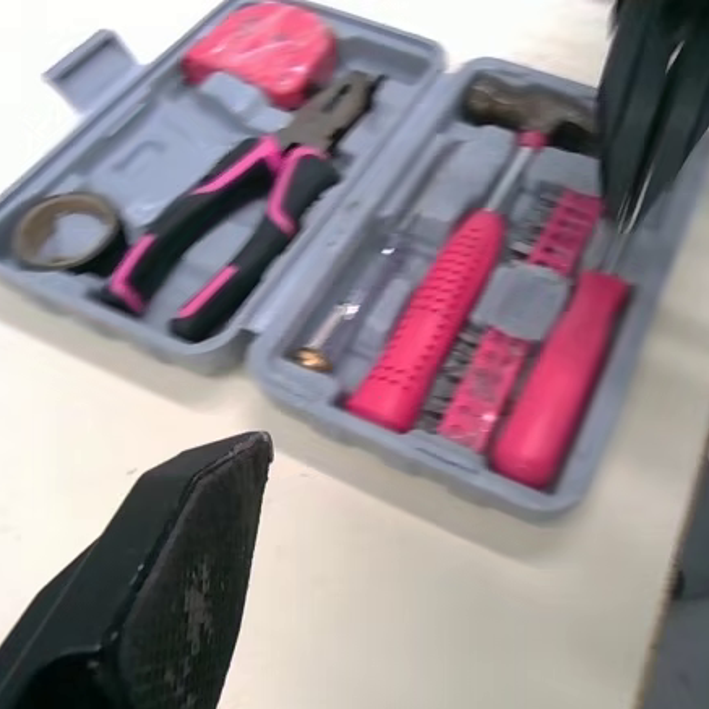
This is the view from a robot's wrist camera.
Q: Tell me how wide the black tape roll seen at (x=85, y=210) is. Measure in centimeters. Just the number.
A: 4.1
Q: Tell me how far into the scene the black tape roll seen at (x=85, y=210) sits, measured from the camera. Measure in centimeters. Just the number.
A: 25.1
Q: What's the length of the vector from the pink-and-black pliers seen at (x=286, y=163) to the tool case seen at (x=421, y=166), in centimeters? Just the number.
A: 5.5
